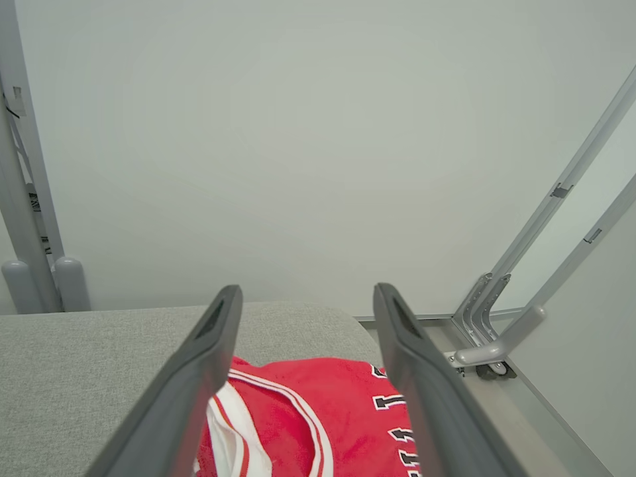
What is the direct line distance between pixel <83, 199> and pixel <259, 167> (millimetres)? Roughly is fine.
approx. 273 mm
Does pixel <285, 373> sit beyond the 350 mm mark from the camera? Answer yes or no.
no
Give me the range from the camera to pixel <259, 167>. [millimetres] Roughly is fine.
approx. 519 mm
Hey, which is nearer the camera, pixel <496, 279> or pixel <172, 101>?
pixel <172, 101>
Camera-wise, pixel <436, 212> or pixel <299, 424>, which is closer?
pixel <299, 424>
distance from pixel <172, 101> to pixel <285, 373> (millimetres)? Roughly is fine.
approx. 377 mm
